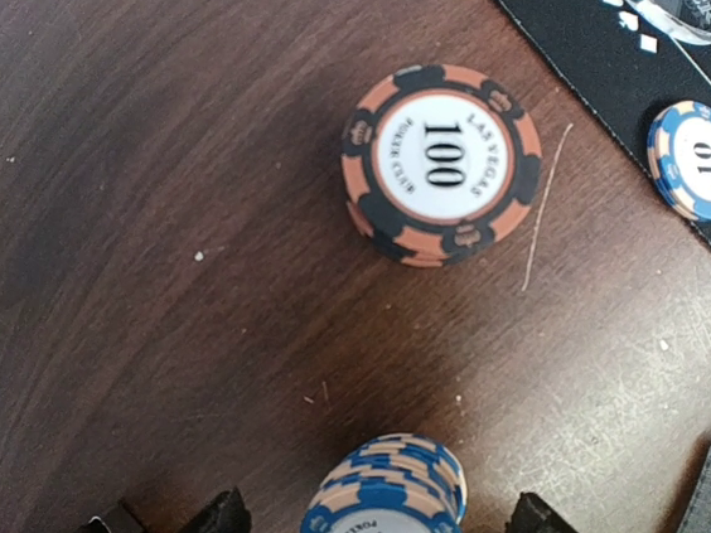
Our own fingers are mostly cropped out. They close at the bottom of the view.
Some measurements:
The arm brings its fingertips to the chip at pixel (x=699, y=166) by translating the gripper 102 millimeters to the right, 82 millimeters up and 49 millimeters forward.
